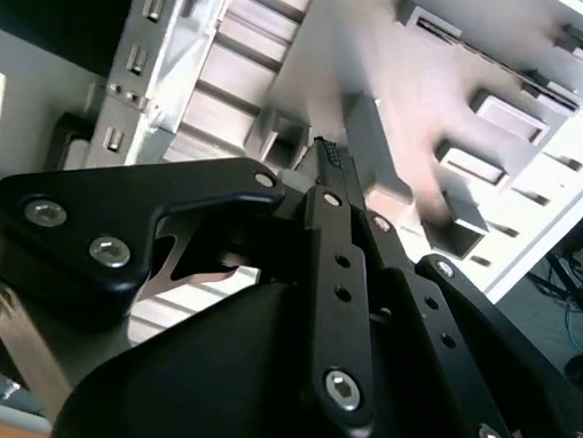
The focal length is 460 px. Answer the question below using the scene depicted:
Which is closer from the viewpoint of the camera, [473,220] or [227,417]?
[227,417]

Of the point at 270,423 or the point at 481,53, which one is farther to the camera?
the point at 481,53

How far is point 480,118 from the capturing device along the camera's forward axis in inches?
13.67

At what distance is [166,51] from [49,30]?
6.9 centimetres

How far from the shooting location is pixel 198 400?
64 millimetres

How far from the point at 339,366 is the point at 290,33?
0.297 m

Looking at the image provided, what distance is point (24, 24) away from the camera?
190 millimetres

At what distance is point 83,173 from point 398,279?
0.231 ft

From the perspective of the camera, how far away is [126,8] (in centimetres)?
26.7

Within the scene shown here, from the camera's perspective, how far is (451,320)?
9.5 cm

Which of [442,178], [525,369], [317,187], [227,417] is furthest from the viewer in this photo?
[442,178]

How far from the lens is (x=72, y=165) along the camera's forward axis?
0.655ft

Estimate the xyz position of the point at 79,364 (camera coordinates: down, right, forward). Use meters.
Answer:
(0.022, -0.033, 0.071)

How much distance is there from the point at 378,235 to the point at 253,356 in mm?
58

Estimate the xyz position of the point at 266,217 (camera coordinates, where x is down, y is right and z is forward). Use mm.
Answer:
(-1, -6, 114)

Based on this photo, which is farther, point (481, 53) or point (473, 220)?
point (473, 220)

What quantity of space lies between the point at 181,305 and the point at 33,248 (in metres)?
0.428

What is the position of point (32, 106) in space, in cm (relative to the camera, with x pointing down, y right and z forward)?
(-5.0, -11.4, 19.7)

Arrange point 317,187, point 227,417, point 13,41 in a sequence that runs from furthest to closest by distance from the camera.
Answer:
1. point 13,41
2. point 317,187
3. point 227,417

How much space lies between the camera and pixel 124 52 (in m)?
0.169

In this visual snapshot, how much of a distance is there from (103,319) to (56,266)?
0.012 m

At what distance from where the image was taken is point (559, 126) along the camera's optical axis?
13.78 inches

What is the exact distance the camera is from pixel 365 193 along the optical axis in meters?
0.230
